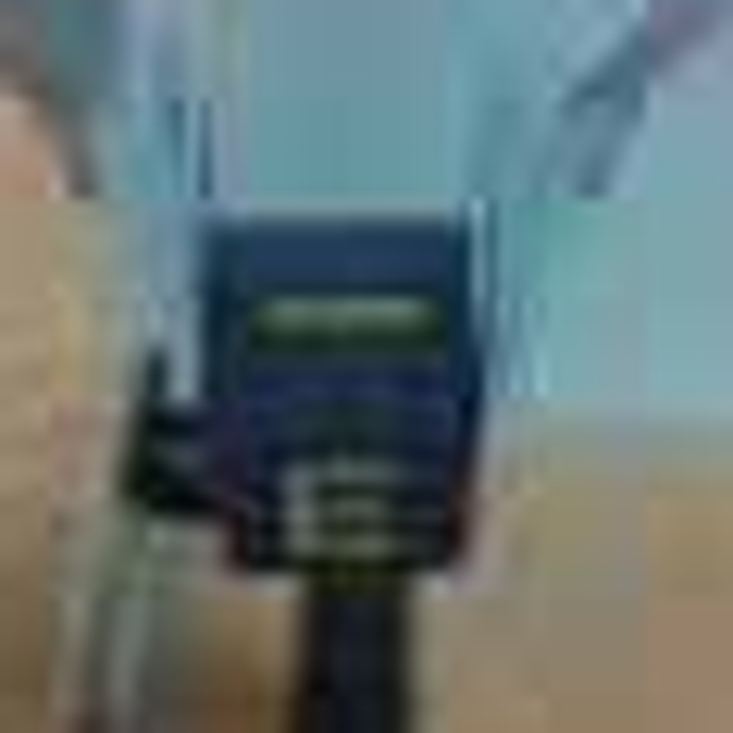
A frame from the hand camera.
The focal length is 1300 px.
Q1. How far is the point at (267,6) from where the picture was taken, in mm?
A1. 476

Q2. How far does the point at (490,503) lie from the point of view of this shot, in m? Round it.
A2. 0.55

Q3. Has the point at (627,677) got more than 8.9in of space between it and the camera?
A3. Yes

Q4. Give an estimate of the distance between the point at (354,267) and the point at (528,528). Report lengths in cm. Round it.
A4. 38

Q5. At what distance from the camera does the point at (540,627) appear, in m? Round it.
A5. 0.52

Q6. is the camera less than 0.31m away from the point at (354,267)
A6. Yes

